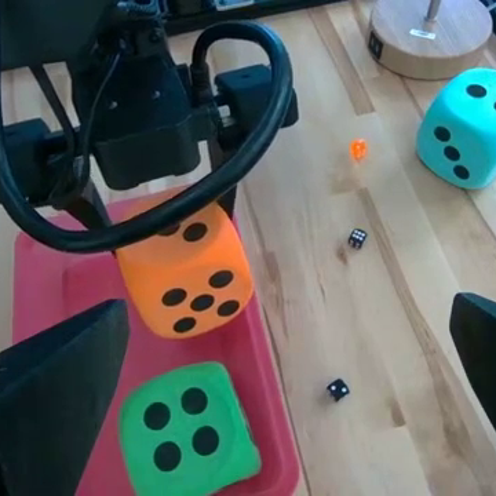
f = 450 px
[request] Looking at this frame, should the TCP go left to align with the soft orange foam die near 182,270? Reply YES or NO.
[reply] YES
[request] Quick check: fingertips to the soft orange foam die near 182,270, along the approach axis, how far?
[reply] 6.4 in
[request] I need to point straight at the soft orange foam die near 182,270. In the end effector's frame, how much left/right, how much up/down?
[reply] left 2.3 in / down 2.2 in
